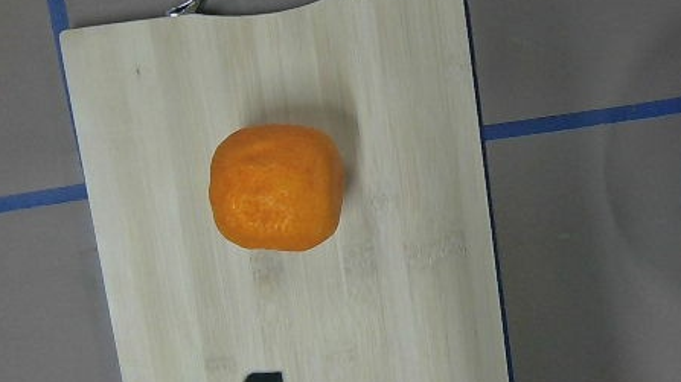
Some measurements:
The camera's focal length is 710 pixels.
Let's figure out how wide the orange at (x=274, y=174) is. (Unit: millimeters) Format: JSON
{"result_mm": 71}
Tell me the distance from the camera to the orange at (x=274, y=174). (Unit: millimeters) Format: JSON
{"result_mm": 368}
